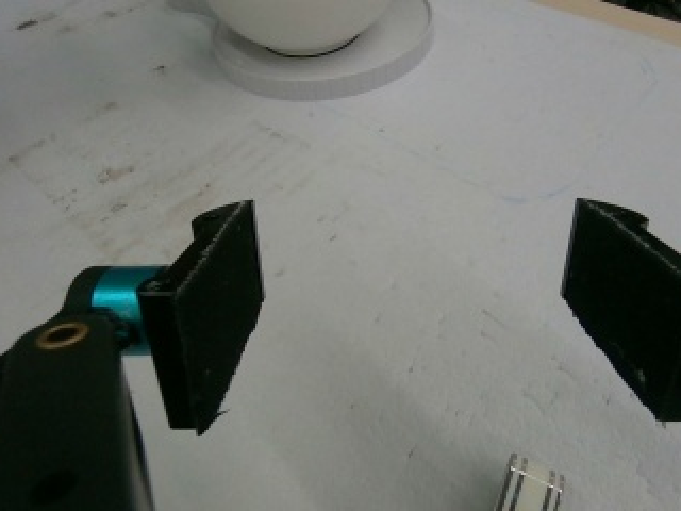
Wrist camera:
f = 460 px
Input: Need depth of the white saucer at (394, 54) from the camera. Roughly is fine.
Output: 0.31 meters, roughly.
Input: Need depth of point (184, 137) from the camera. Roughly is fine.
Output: 0.30 meters, roughly.
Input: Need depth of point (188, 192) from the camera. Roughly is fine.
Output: 0.27 meters, roughly.
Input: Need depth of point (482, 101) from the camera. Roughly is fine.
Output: 0.29 meters, roughly.
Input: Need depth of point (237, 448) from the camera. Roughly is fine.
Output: 0.18 meters, roughly.
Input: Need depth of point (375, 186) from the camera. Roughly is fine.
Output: 0.26 meters, roughly.
